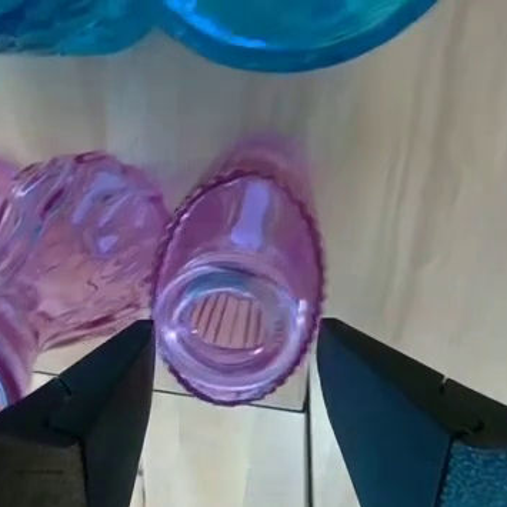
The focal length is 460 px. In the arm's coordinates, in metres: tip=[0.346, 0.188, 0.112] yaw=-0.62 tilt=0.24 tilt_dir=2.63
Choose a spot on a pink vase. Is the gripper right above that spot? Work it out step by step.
Pink vase: at (237, 309)
Where the gripper would land: (243, 342)
Gap right in the picture ≈ -0.002 m
Gap up in the picture ≈ 0.007 m
Picture right, in the arm's axes = (cos(yaw), sin(yaw)) = (cos(-0.62), sin(-0.62)) = (0.814, -0.581)
Picture up, in the arm's axes = (-sin(yaw), cos(yaw)) = (0.581, 0.814)
Move = gap right × picture right + gap up × picture up = -0.002 × (0.814, -0.581) + 0.007 × (0.581, 0.814) = (0.002, 0.007) m
New position = tip + move = (0.346, 0.188) + (0.002, 0.007) = (0.348, 0.195) m
Length of the move = √(0.002² + 0.007²) = 0.007 m
Lined up (within 0.02 m)? 0.007 < 0.02, so yes
